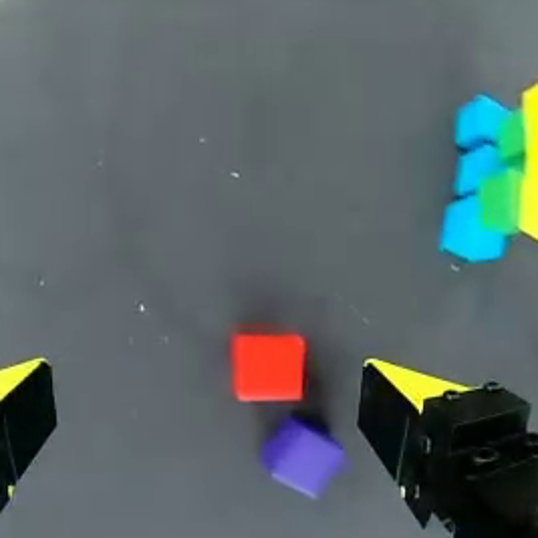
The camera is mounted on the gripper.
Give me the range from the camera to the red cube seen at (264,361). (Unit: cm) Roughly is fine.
About 19 cm from the camera.
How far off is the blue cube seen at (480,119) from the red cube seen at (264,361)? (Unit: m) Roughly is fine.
I'd say 0.21 m.
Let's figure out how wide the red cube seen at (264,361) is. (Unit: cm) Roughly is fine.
3 cm or so.
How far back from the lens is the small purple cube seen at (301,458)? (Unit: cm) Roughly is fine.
It's 18 cm away.
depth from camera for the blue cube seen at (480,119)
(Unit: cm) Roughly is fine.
Somewhere near 24 cm.
